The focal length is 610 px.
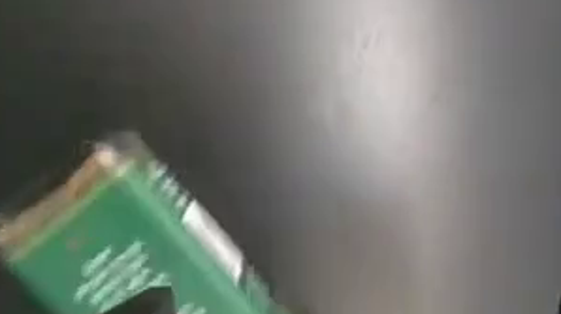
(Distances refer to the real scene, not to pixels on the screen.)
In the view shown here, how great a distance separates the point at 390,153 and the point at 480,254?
0.047 meters

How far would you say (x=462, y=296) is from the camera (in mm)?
202

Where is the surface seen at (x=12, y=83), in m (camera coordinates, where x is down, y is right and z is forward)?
(-0.022, -0.080, 0.190)

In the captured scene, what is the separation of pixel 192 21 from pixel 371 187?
0.249ft

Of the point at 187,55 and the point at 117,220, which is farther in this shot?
the point at 187,55

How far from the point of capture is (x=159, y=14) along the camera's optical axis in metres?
0.190

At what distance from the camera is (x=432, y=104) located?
7.73 inches

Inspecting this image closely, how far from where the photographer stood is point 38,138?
19.1cm

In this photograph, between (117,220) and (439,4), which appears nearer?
(117,220)

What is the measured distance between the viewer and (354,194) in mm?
197

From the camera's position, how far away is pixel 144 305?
0.319ft

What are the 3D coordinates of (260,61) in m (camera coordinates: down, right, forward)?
(-0.029, -0.006, 0.193)

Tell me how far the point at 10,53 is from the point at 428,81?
0.128 metres

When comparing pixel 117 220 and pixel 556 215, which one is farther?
pixel 556 215

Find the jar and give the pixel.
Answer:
(187, 311)

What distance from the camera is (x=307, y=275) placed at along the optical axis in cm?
19.8

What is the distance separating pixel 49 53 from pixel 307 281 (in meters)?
0.106

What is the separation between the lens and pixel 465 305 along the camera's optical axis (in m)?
0.202
